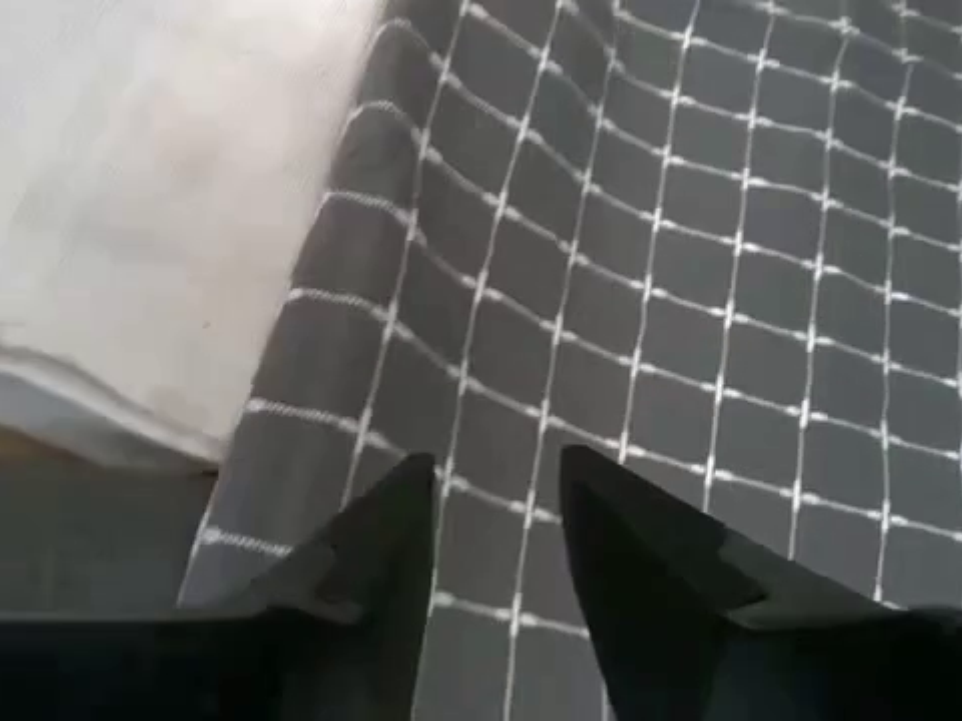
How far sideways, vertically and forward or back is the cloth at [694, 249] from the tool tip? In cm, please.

8.4 centimeters right, then 1.3 centimeters up, then 15.4 centimeters forward

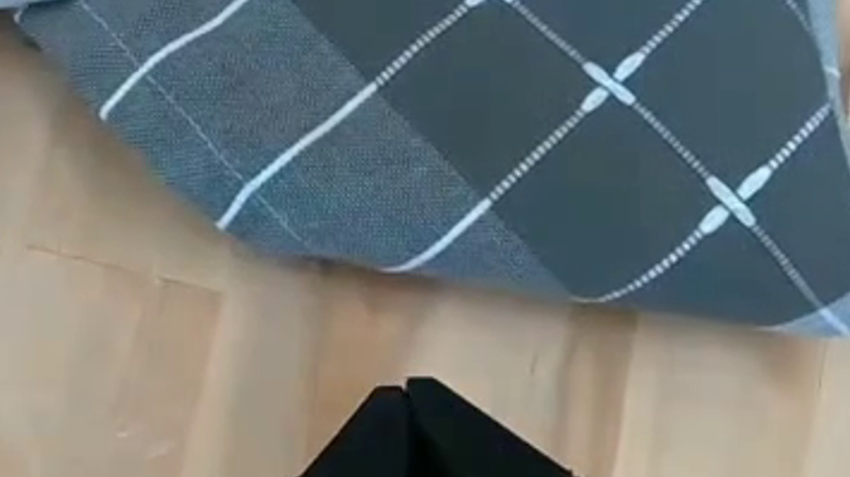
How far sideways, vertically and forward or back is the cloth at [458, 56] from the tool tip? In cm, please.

1.2 centimeters right, then 4.5 centimeters up, then 5.9 centimeters forward

